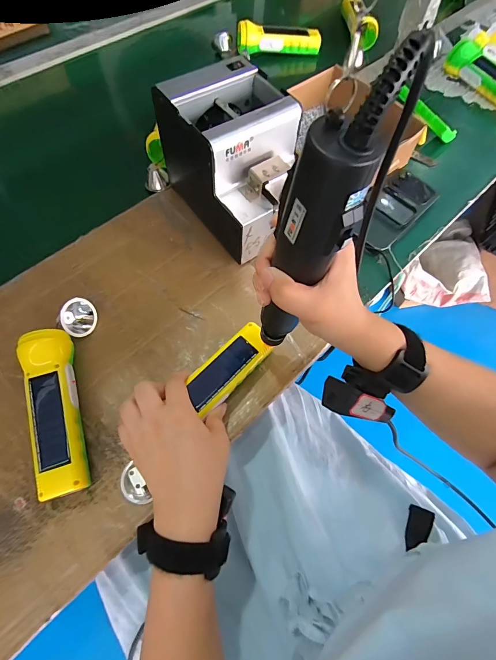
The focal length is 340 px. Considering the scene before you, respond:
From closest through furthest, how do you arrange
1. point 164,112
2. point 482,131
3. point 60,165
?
1. point 164,112
2. point 482,131
3. point 60,165

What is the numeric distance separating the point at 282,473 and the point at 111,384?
0.219 m

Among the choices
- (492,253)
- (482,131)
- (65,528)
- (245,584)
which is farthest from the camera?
(492,253)

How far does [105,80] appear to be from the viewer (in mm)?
905

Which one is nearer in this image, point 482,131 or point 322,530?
point 322,530

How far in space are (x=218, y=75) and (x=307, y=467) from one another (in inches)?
18.89

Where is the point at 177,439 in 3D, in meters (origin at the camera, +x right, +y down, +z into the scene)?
(-0.059, 0.092, 0.282)

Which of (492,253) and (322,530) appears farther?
(492,253)

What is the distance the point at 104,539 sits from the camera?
1.047ft

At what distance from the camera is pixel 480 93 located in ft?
2.063

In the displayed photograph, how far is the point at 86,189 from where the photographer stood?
1.026 meters

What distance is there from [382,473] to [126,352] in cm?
33.8

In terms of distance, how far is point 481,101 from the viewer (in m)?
0.637

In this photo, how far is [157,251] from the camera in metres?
0.460

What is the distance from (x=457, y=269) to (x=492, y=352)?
395 millimetres

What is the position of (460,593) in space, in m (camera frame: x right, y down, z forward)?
(0.116, 0.144, 0.184)

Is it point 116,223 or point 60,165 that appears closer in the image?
point 116,223

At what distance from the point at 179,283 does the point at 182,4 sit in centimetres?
70.4

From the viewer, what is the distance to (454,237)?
115.5 centimetres

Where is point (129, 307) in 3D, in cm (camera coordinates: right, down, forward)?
(-14.7, -2.8, 42.0)

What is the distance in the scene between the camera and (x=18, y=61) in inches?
24.77

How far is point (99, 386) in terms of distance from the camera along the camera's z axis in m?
0.372

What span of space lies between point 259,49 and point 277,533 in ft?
2.705
